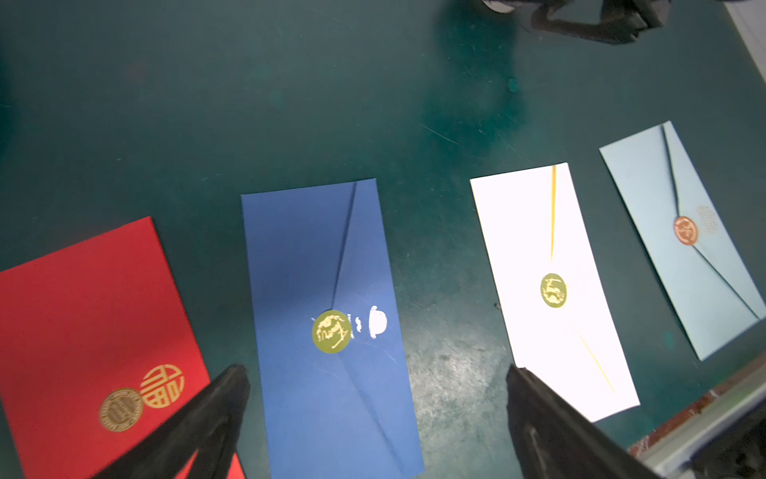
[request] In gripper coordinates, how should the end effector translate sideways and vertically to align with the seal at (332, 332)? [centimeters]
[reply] Shift 3.6 cm left and 7.2 cm down.
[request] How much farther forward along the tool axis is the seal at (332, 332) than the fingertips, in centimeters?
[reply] Estimated 9.0 cm.
